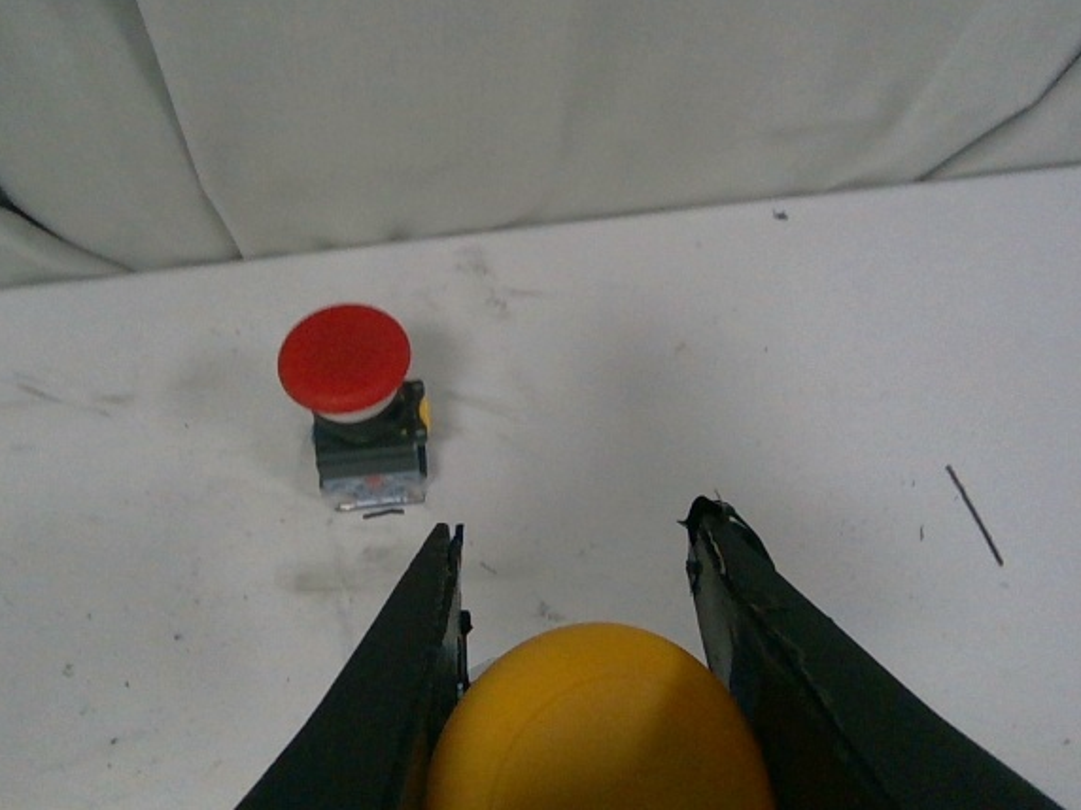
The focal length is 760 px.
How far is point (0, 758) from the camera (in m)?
0.225
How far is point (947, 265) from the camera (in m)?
0.332
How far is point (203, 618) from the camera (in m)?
0.248
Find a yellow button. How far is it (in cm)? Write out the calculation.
Position in the image: (598, 727)
Endpoints: (452, 716), (741, 716)
Size in the image = 741 - 452 = 289 px
Actual size ≈ 2.9 cm
Distance from the camera = focal length × actual size / size in the image = 760 × 2.9 / 289 = 7.6 cm
